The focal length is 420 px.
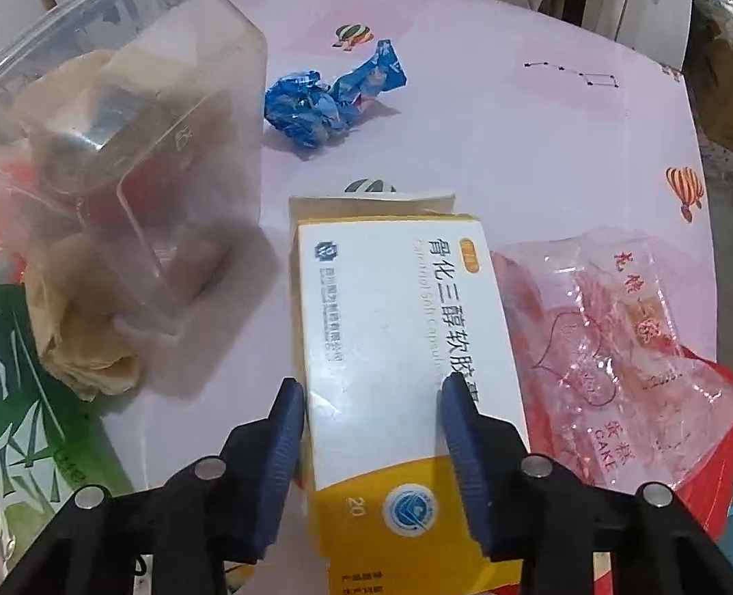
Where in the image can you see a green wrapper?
(20,417)

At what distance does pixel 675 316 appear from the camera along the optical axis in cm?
19.4

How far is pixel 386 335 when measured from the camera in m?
0.145

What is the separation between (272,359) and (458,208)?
0.443ft

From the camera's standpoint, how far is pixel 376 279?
15.3 cm

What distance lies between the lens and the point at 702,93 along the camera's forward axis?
957mm

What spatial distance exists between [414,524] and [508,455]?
0.053 meters

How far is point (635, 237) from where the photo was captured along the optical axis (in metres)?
0.219

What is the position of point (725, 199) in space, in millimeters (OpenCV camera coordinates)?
(970, -257, 808)

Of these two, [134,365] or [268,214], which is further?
[268,214]

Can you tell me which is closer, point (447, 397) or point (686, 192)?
point (447, 397)

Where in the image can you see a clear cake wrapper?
(607, 335)

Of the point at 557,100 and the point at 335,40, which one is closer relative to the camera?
the point at 557,100

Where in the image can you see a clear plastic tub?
(115,136)

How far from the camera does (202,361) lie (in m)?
0.206

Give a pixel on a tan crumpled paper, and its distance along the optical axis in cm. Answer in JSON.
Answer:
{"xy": [81, 341], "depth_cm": 16.8}

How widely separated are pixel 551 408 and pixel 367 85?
0.732 ft

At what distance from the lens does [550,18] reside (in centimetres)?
36.5

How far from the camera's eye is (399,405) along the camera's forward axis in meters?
0.135

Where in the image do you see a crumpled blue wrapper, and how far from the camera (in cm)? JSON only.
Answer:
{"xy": [330, 99], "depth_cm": 25.4}

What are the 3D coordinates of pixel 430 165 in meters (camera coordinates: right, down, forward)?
(0.040, -0.084, 0.258)

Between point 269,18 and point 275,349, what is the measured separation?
1.322 ft
